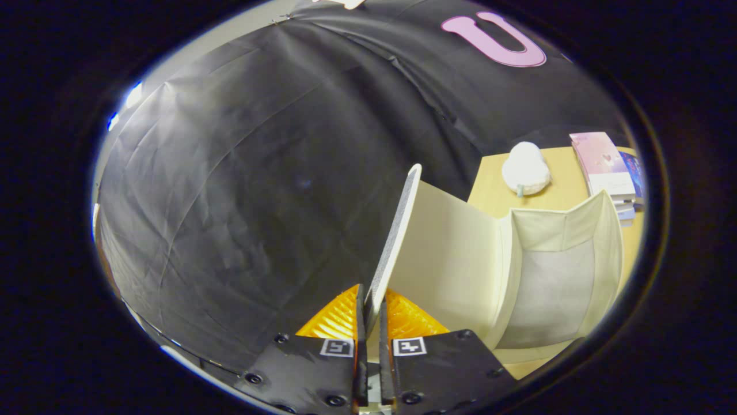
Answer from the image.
**For this image, is the camera closer to the surface at (370, 222) or not, when compared with the surface at (269, 153)?**
no

**Quick one: depth of the surface at (418, 148)? In mm, please.**
about 631mm

**Find the distance between the surface at (478, 174) and the camera. In mm, please.**
about 610mm

**Roughly how far is the surface at (269, 153) from the surface at (479, 107) in the actual scene? In mm, please.**
about 755mm

**Does the surface at (479, 107) fall at a range of less than 200mm from the camera?**
no

**From where this photo was taken, how far away is the surface at (515, 114)? In mm, please.**
about 463mm

**Distance between the surface at (370, 222) and the surface at (478, 174) please
In mm, please.**
about 445mm

**Need depth of the surface at (308, 286) from the camera. In mm, please.**
about 481mm

